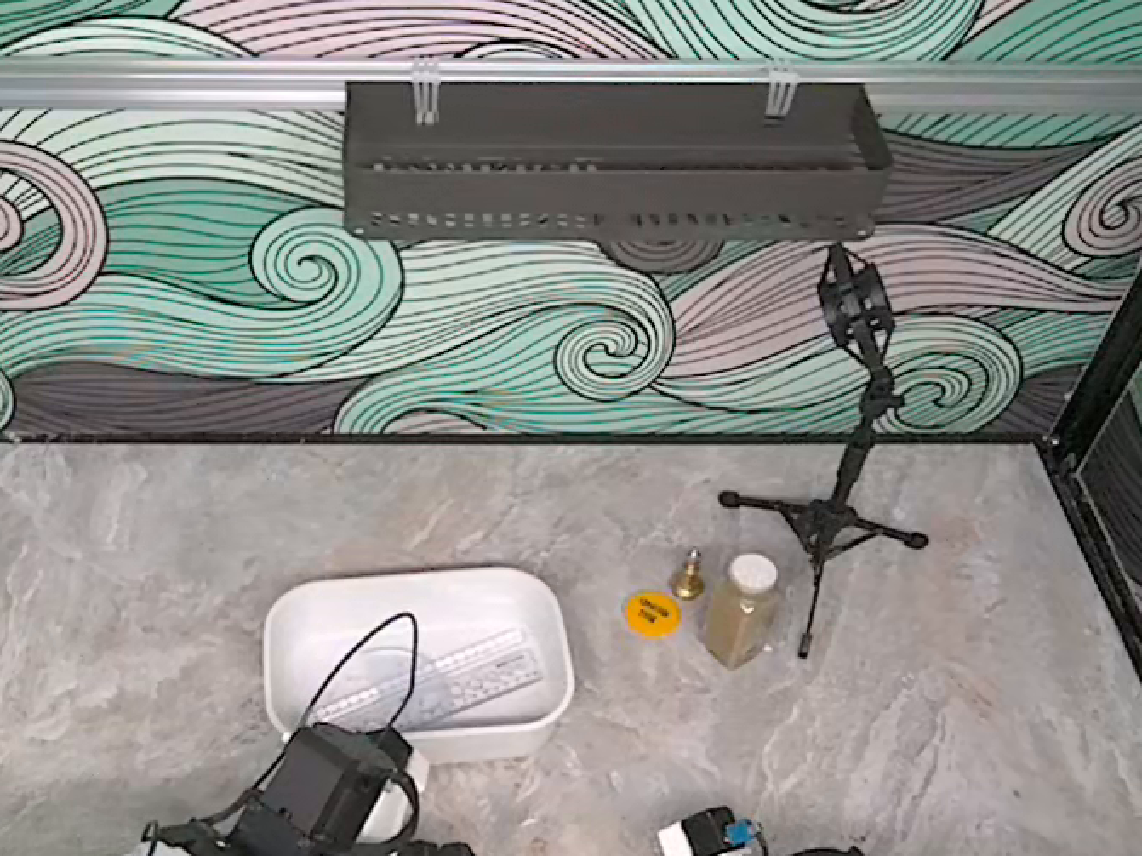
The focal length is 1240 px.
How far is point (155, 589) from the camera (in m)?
1.124
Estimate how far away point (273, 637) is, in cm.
101.7
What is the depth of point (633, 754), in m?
1.018
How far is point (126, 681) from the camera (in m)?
1.055
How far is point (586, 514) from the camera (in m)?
1.175
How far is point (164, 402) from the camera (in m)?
1.241
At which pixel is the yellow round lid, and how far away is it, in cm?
(647, 613), 109.9 cm
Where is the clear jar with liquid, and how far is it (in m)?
(741, 616), 1.007 m
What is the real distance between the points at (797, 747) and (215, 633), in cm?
50.3
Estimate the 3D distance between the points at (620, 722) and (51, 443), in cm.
64.7
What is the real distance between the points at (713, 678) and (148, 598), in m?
0.503
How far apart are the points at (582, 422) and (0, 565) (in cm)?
58.3
